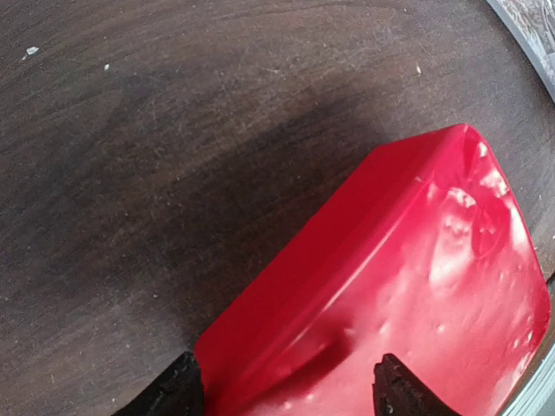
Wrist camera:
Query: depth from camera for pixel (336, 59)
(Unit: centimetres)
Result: I'd say 16.3 centimetres.
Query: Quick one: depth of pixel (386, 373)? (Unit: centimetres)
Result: About 7.9 centimetres.
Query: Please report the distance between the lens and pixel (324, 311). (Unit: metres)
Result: Roughly 0.087 metres.
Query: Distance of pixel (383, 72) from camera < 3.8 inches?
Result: no
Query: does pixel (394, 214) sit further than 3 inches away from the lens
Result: yes
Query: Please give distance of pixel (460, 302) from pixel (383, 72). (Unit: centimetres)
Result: I get 14.6 centimetres.
